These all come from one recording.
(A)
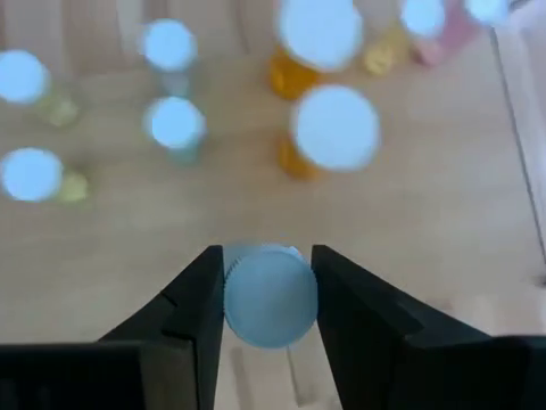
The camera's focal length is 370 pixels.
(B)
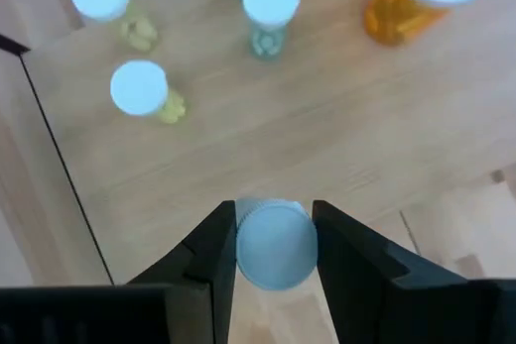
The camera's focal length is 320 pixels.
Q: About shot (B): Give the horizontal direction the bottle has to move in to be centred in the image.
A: left
